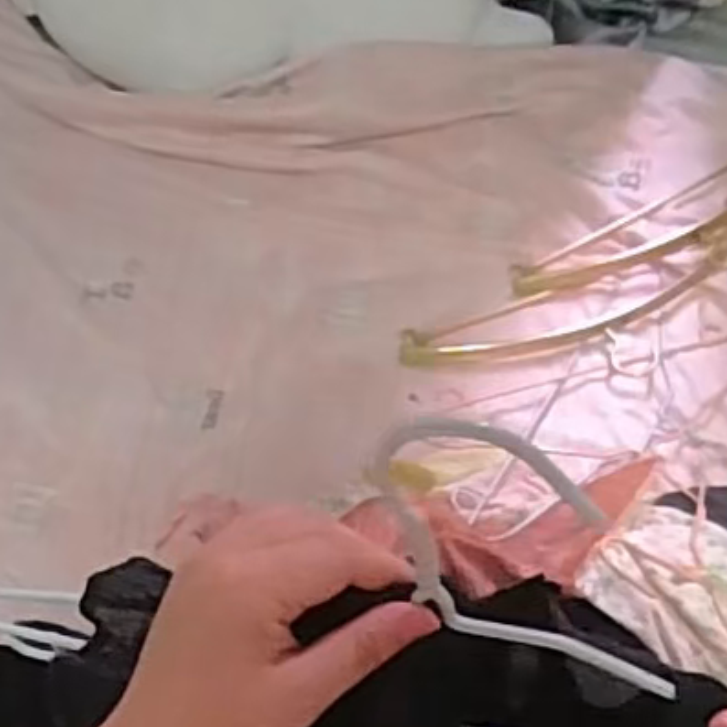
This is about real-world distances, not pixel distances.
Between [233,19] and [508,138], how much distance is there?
33.6cm

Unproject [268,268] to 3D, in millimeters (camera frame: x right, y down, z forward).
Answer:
(-103, -102, 1196)

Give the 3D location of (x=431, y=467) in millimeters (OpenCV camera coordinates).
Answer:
(62, 97, 1019)

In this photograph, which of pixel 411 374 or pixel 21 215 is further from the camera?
pixel 21 215

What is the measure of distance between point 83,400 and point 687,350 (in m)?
0.598

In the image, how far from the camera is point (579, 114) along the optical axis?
1281 millimetres

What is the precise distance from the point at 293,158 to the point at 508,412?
40.9 centimetres

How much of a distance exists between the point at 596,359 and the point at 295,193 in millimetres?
390

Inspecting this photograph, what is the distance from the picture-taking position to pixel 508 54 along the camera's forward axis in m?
1.358

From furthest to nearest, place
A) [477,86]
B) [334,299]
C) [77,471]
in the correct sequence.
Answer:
[477,86] > [334,299] > [77,471]

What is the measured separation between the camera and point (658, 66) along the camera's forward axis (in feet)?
4.328

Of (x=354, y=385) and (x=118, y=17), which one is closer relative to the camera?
(x=354, y=385)

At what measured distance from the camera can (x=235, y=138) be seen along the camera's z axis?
1.284 metres

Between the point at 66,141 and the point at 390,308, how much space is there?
438 mm

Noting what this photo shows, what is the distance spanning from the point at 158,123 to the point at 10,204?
196mm

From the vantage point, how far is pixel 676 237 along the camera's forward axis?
3.859ft

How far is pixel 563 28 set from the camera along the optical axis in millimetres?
1359

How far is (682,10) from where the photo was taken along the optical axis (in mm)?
1356

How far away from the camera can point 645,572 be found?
851mm

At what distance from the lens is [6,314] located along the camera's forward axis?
113.7 cm

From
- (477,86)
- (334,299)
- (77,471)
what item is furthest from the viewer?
(477,86)

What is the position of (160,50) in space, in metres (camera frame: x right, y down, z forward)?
(-0.233, -0.357, 1.278)

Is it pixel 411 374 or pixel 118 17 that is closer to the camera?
pixel 411 374
